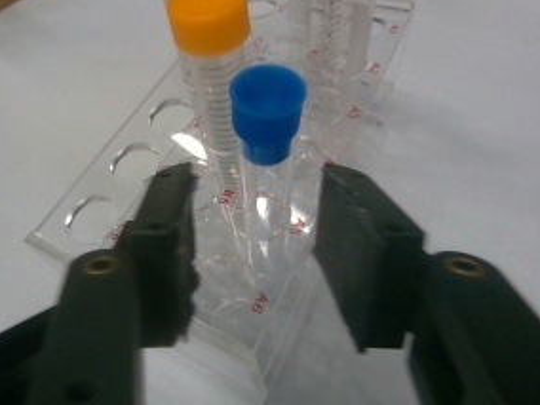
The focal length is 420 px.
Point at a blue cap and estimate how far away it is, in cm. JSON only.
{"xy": [269, 88], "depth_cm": 7.5}
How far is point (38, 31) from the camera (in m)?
0.328
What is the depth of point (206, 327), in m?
0.098
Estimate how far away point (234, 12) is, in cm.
10.1
